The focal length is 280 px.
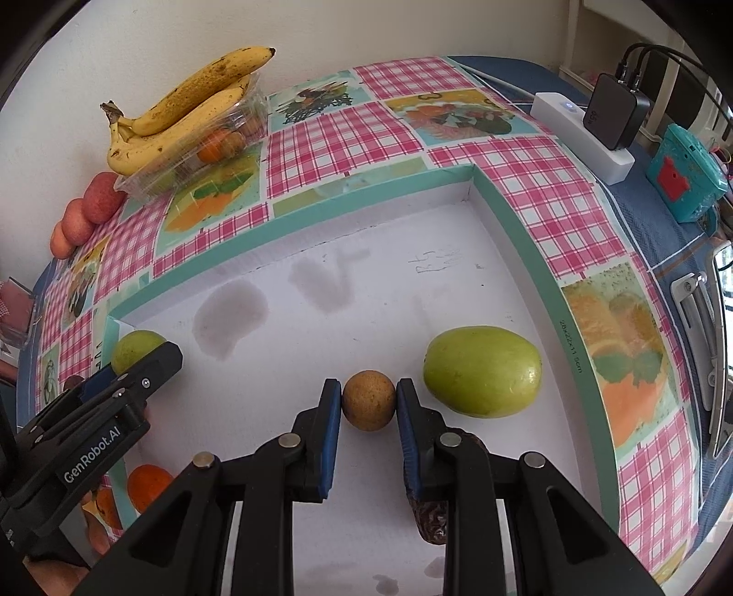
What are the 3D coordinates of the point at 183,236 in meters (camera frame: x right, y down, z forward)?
(-0.152, -0.066, 0.193)

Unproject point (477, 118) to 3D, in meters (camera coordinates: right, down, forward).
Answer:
(0.099, -0.174, 0.189)

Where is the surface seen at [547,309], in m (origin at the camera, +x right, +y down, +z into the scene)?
(0.090, -0.003, 0.118)

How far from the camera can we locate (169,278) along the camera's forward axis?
0.506ft

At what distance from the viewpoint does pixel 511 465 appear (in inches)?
2.59

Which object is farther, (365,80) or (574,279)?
(365,80)

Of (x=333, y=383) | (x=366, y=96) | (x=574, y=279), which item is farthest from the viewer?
(x=366, y=96)

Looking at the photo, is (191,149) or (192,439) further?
(191,149)

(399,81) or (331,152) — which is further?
(399,81)

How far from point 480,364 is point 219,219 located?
204 mm

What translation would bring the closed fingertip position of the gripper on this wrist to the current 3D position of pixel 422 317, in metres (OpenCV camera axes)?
(0.028, -0.036, 0.013)

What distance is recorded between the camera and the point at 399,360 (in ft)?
0.447

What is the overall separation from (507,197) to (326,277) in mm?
131

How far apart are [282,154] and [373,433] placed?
0.225 metres

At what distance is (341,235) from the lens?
0.166 metres

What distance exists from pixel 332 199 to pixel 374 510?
16.1 cm

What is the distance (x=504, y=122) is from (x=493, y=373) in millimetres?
224

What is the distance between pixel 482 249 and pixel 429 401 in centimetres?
9.0

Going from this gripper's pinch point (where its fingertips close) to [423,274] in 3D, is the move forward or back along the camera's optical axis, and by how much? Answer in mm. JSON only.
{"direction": "forward", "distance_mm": 20}

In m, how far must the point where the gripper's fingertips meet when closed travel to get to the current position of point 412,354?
0.029

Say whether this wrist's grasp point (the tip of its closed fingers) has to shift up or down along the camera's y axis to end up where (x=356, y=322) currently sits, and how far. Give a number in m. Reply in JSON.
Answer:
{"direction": "up", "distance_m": 0.033}

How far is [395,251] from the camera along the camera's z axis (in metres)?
0.157

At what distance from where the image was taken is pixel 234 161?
0.223 meters

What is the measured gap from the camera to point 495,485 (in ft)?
0.201

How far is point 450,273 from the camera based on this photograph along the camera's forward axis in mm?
147

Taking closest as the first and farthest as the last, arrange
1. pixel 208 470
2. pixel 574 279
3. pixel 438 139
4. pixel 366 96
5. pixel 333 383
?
pixel 208 470, pixel 333 383, pixel 574 279, pixel 438 139, pixel 366 96

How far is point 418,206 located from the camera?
159 mm
